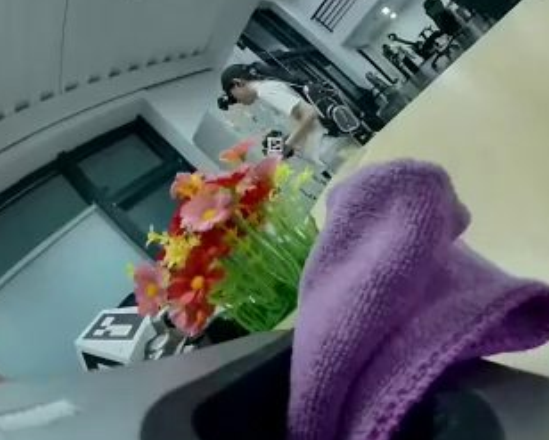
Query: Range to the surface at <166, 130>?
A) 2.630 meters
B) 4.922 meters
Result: A
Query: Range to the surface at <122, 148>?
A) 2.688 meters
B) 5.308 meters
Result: A
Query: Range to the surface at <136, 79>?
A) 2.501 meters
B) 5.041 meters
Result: A
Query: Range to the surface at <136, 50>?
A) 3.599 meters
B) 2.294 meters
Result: B
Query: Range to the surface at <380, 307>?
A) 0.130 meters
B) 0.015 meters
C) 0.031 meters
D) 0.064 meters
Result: D
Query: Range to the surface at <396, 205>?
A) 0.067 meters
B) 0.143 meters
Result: A
